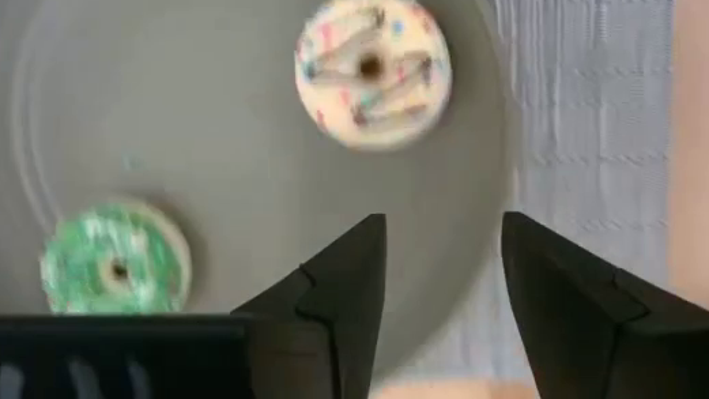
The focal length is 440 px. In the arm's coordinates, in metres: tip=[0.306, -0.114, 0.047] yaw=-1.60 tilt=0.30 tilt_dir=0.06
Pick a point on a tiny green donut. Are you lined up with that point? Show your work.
Tiny green donut: at (114, 260)
Spot straight below the gripper: (441, 210)
Offset right in the picture ≈ -0.111 m
Offset up in the picture ≈ -0.017 m
Picture right, in the arm's axes = (cos(yaw), sin(yaw)) = (cos(-1.60), sin(-1.60)) = (-0.029, -1.000)
Picture up, in the arm's axes = (-sin(yaw), cos(yaw)) = (1.000, -0.029)
Move = offset right × picture right + offset up × picture up = -0.111 × (-0.029, -1.000) + (-0.017) × (1.000, -0.029) = (-0.014, 0.111) m
New position = tip + move = (0.306, -0.114) + (-0.014, 0.111) = (0.292, -0.003) m
Length of the move = √((-0.014)² + 0.111²) = 0.112 m
Lined up (within 0.02 m)? 0.112 ≥ 0.02, so no
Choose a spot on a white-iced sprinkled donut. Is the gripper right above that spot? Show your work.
White-iced sprinkled donut: at (372, 56)
Spot straight below the gripper: (441, 210)
Offset right in the picture ≈ -0.021 m
Offset up in the picture ≈ 0.049 m
Picture right, in the arm's axes = (cos(yaw), sin(yaw)) = (cos(-1.60), sin(-1.60)) = (-0.029, -1.000)
Picture up, in the arm's axes = (-sin(yaw), cos(yaw)) = (1.000, -0.029)
Move = offset right × picture right + offset up × picture up = -0.021 × (-0.029, -1.000) + 0.049 × (1.000, -0.029) = (0.050, 0.020) m
New position = tip + move = (0.306, -0.114) + (0.050, 0.020) = (0.356, -0.094) m
Length of the move = √(0.050² + 0.020²) = 0.054 m
Lined up (within 0.02 m)? 0.054 ≥ 0.02, so no
